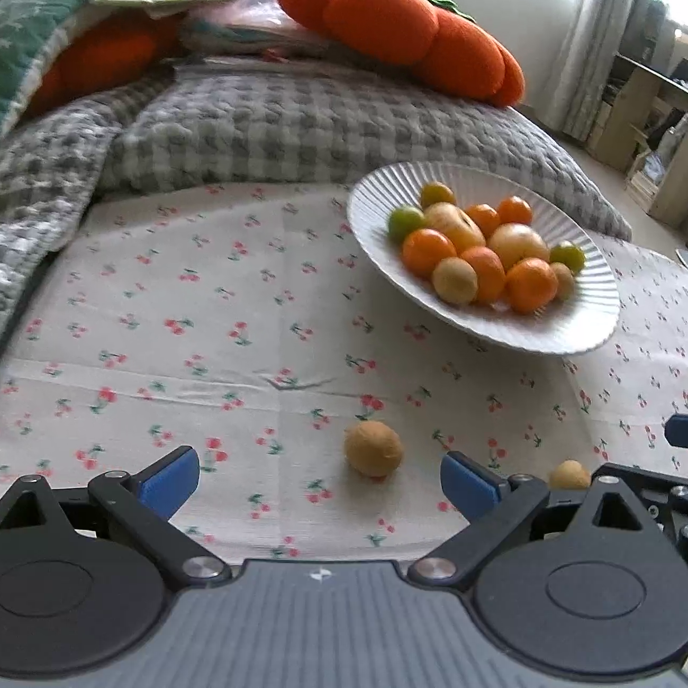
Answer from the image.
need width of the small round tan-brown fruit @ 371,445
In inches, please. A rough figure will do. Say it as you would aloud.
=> One inch.
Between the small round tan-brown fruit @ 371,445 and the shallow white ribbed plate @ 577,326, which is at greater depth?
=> The shallow white ribbed plate.
